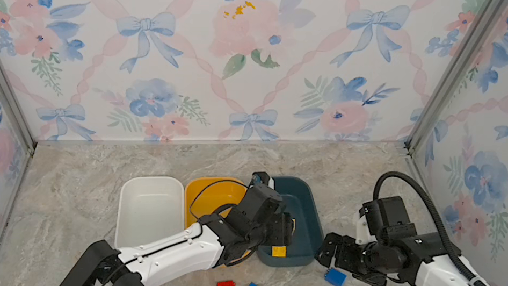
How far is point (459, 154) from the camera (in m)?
1.055
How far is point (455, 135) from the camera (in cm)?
108.1
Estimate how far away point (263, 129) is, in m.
1.240
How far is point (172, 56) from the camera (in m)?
1.043
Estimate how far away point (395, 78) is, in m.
1.091
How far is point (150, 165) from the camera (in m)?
1.186
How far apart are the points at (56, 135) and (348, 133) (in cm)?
91.1
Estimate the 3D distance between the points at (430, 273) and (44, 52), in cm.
98.1
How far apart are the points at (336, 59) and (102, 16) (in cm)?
60.3
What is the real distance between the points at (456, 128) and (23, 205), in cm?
118.9
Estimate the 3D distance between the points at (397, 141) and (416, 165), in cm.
9.5
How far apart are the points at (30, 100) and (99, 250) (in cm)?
78.5
